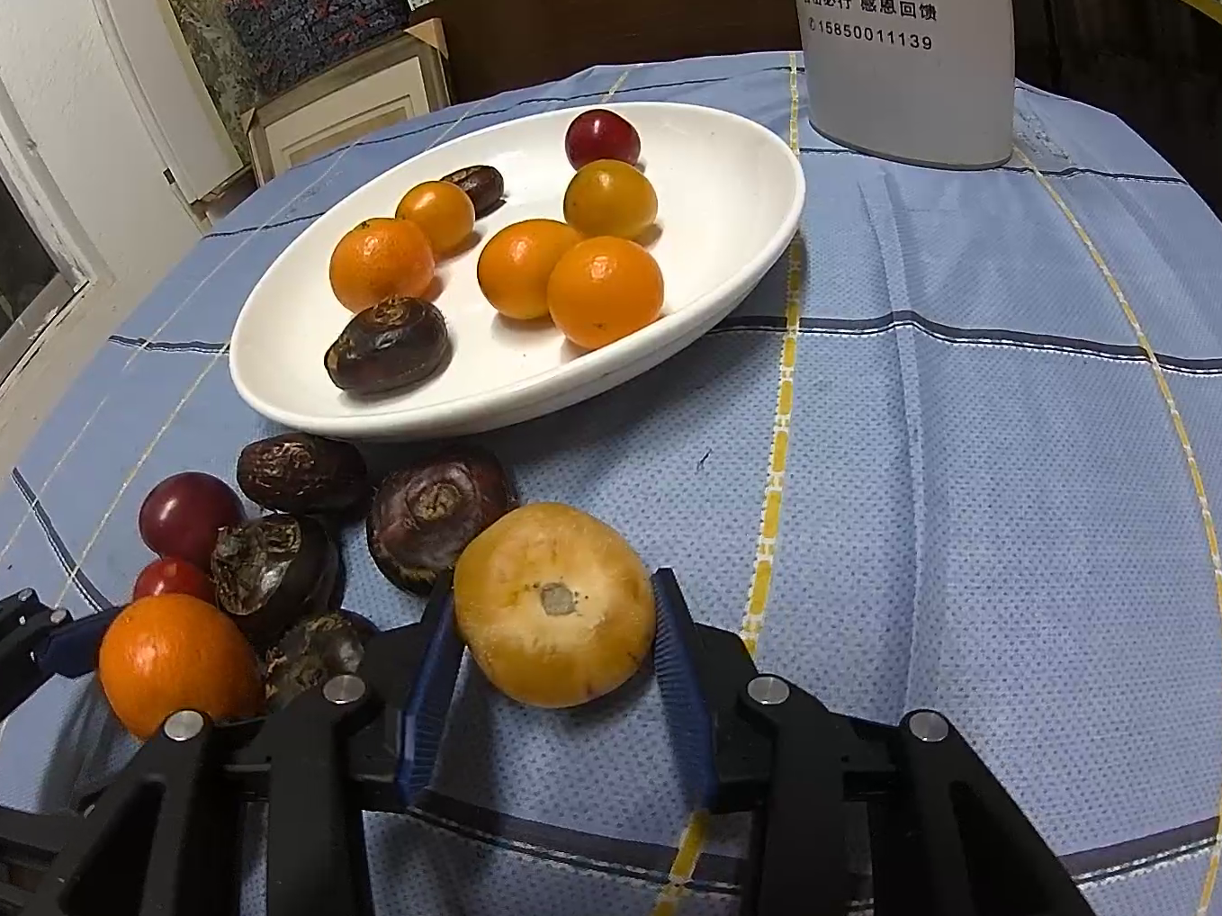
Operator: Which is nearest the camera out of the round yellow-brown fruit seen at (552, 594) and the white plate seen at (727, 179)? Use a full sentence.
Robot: When the round yellow-brown fruit seen at (552, 594) and the white plate seen at (727, 179) are compared by distance to the camera, the closer is the round yellow-brown fruit.
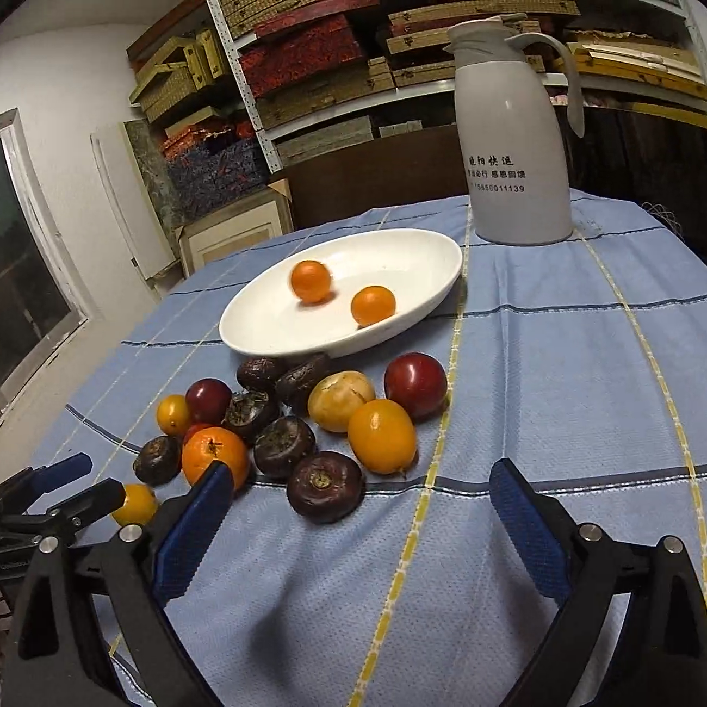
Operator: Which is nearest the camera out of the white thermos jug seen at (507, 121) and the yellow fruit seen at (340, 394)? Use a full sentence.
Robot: When the white thermos jug seen at (507, 121) and the yellow fruit seen at (340, 394) are compared by distance to the camera, the closer is the yellow fruit.
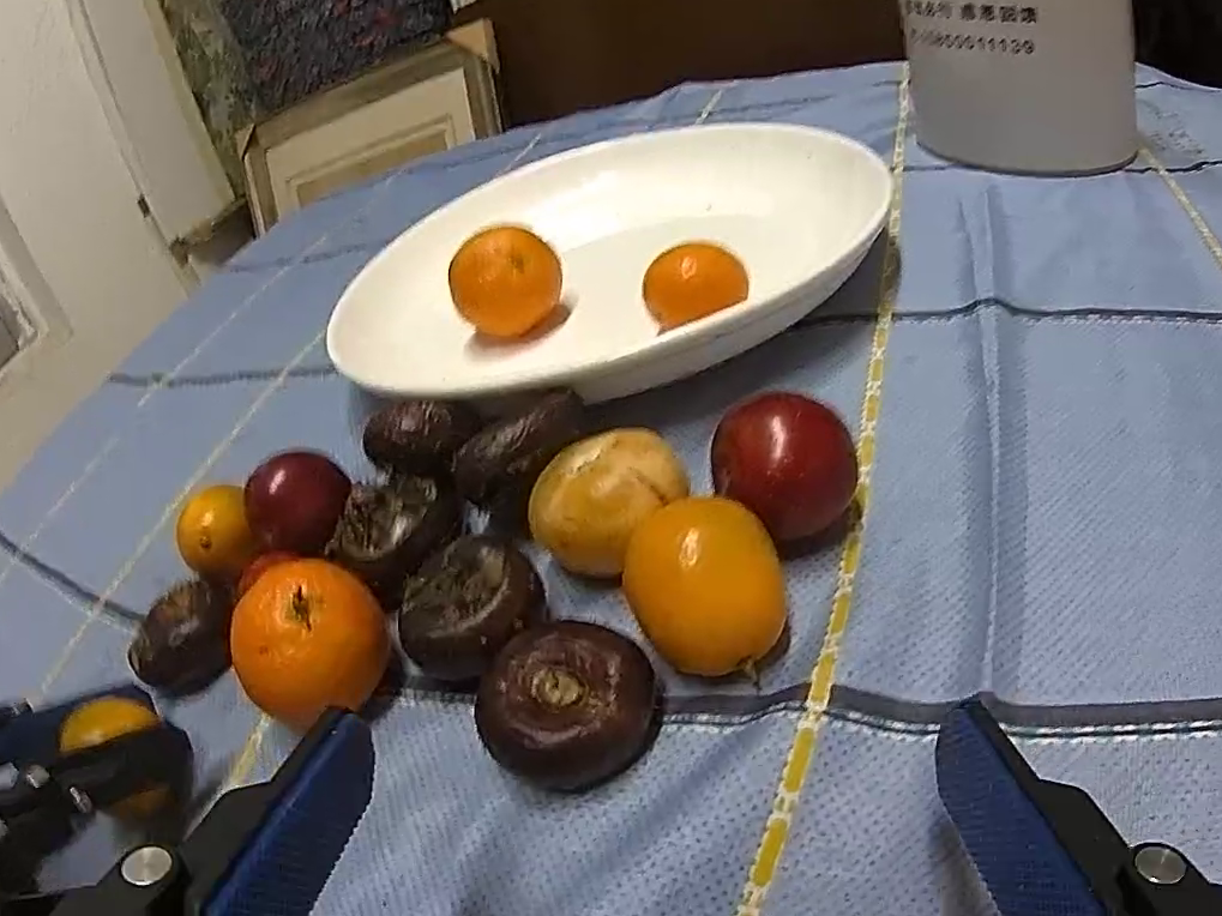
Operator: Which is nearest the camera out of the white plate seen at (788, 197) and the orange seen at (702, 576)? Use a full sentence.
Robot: When the white plate seen at (788, 197) and the orange seen at (702, 576) are compared by distance to the camera, the closer is the orange.
